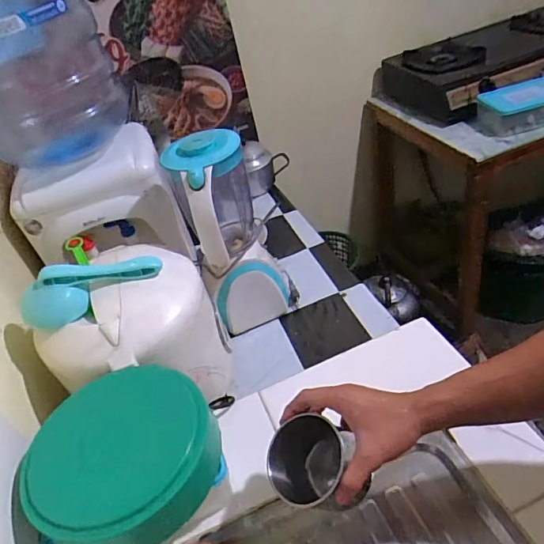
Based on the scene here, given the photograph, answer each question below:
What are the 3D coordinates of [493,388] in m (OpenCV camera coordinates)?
(0.218, 0.115, 0.460)

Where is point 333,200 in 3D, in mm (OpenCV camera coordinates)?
(261, -305, 1986)

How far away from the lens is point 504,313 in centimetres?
174.6

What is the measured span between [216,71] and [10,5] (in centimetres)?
61.5

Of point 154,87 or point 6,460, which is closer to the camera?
point 6,460

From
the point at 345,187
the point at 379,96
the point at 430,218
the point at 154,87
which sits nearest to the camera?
the point at 154,87

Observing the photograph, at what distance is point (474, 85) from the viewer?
4.386ft

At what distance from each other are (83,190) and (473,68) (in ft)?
3.99

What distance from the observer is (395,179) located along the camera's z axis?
5.401 feet

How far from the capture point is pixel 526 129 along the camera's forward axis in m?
1.25

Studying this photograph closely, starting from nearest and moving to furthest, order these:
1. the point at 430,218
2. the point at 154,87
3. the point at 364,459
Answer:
the point at 364,459 → the point at 154,87 → the point at 430,218

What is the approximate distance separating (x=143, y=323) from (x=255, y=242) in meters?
0.29

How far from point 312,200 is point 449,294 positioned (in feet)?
2.15

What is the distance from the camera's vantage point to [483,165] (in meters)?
1.28

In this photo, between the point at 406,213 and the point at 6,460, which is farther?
the point at 406,213

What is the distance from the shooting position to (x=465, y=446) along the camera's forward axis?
0.60m

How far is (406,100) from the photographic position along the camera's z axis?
1.44m

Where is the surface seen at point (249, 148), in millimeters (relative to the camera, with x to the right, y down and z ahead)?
(-61, -332, 1251)

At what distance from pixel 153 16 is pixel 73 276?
0.80 m

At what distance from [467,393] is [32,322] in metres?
0.57

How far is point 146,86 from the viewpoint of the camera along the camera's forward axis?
3.581 ft

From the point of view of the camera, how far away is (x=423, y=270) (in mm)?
1781

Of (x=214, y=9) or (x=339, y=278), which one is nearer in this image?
(x=214, y=9)
